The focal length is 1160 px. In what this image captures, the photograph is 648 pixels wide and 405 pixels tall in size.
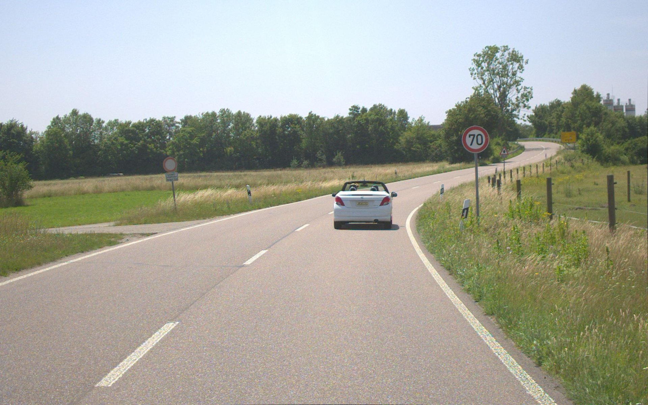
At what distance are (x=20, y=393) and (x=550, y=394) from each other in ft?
12.7

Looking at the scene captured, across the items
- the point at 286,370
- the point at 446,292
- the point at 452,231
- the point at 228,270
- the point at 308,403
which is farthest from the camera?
the point at 452,231

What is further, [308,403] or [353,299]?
[353,299]

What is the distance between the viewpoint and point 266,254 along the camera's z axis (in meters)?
23.0

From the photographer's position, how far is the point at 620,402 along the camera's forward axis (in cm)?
739

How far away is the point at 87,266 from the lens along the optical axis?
19896 mm

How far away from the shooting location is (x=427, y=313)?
43.7 ft

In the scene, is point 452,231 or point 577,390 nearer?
point 577,390

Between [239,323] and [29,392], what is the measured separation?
13.8 ft

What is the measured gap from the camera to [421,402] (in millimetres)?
8060

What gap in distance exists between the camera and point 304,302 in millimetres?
14426

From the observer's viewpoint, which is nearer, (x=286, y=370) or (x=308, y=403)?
(x=308, y=403)

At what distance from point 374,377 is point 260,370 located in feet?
3.19

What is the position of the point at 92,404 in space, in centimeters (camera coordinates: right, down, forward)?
(-158, 141, 795)

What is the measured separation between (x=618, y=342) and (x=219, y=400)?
3.70 meters

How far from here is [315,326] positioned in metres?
12.2

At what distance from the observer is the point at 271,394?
328 inches

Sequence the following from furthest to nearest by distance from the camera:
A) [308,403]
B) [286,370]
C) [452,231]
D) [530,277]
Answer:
[452,231], [530,277], [286,370], [308,403]

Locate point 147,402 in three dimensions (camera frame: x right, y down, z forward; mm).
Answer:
(-1214, 1411, 8041)

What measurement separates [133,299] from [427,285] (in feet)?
14.4

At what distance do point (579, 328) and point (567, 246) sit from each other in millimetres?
8905

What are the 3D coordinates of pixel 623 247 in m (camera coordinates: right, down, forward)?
(4.23, 0.68, 16.19)

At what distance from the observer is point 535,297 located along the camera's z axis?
12.8 meters
